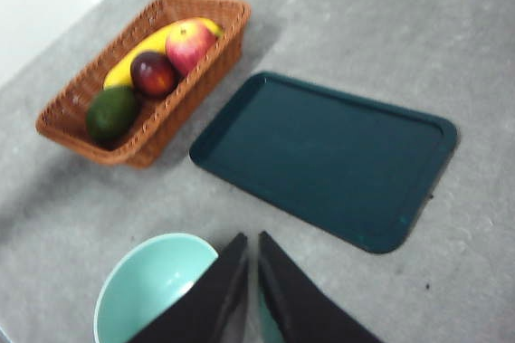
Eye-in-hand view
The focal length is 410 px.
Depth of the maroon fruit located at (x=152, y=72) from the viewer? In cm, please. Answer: Maybe 53.2 centimetres.
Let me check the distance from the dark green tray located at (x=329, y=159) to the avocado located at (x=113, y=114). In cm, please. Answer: About 27.2 centimetres.
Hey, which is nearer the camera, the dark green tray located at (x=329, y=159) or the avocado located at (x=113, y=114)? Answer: The dark green tray is nearer.
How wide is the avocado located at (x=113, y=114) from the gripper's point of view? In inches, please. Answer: Somewhere near 3.0 inches.
